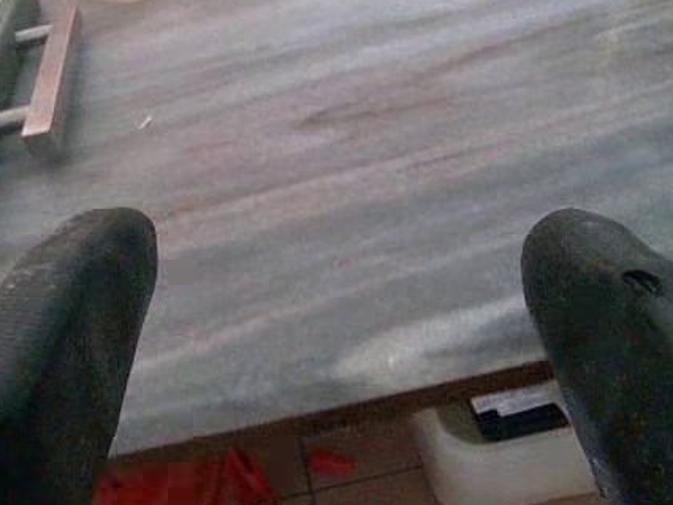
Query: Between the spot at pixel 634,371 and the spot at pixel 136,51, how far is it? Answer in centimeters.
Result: 28.8
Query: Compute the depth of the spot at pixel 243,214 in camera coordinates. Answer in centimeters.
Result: 20.5
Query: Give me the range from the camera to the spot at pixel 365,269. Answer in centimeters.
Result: 18.4
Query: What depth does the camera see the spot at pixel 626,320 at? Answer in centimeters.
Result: 7.5
